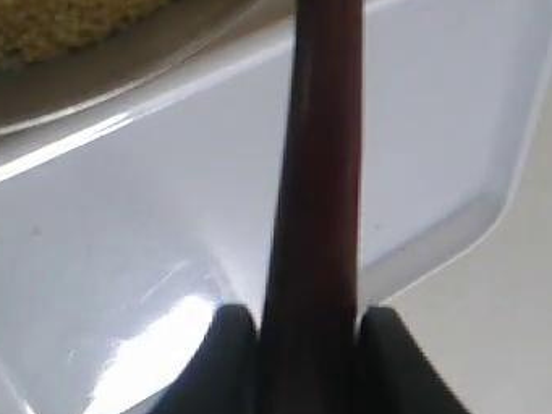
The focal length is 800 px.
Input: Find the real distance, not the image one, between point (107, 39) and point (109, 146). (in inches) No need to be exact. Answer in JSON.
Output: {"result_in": 4}
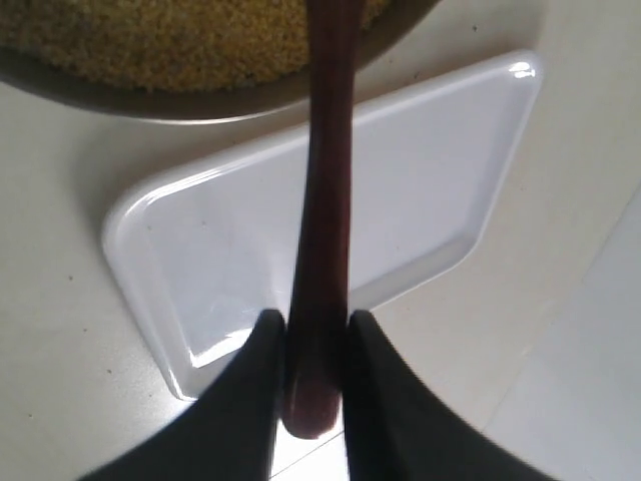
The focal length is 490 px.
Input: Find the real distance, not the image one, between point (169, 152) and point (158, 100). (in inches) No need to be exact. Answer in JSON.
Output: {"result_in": 4}
